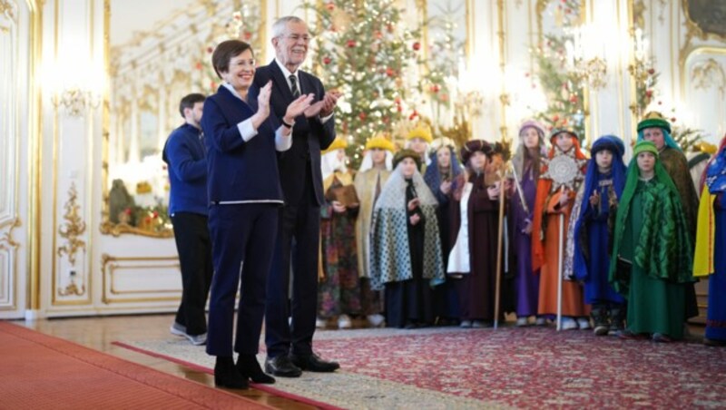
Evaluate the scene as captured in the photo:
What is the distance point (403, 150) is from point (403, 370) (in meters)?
3.16

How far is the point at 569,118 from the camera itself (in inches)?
354

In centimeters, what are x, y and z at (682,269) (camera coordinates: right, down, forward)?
(195, 40, 535)

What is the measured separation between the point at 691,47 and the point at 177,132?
195 inches

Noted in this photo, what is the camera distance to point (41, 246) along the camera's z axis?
860 cm

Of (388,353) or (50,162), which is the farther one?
(50,162)

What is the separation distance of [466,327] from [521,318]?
1.36 feet

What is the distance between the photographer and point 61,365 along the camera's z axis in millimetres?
4410

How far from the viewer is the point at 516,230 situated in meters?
6.65

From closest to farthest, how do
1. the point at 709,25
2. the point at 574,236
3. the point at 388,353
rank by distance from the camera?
1. the point at 388,353
2. the point at 574,236
3. the point at 709,25

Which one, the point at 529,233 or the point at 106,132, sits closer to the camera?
the point at 529,233

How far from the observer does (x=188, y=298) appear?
17.7 feet

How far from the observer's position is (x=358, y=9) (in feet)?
29.9

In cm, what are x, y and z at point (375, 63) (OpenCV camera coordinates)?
(12, -144, 892)

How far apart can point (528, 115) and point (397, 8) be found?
6.26 ft

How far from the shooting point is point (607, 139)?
19.3ft

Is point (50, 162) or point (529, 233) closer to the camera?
point (529, 233)

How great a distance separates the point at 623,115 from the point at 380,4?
275 cm

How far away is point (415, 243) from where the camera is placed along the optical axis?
6.80 meters

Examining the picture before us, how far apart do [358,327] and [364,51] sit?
3.19 metres

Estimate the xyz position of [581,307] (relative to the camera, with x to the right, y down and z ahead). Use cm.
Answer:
(155, 73, 623)

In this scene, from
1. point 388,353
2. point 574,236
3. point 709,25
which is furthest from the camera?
point 709,25

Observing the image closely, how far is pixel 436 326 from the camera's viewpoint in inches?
272
